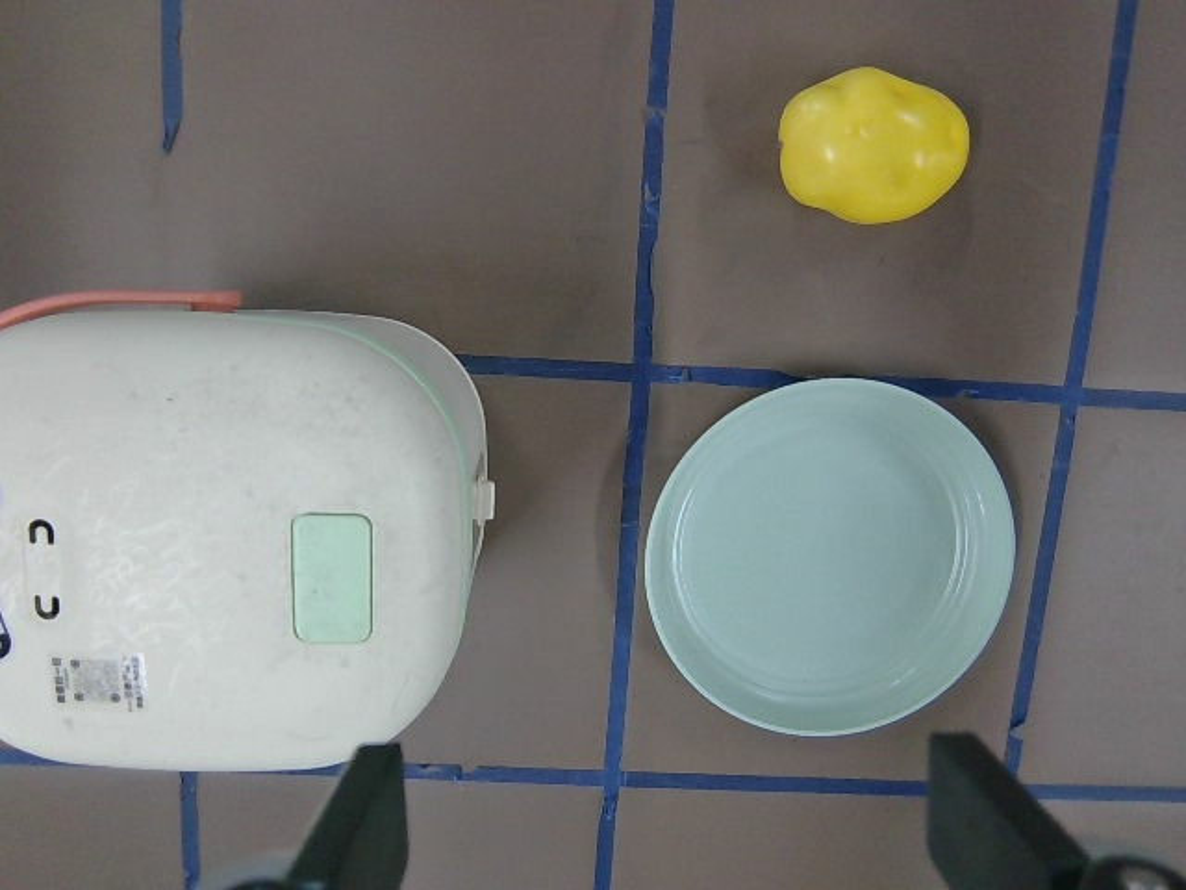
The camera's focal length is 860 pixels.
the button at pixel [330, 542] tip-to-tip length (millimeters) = 44
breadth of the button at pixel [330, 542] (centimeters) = 2.5
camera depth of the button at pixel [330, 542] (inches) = 11.2
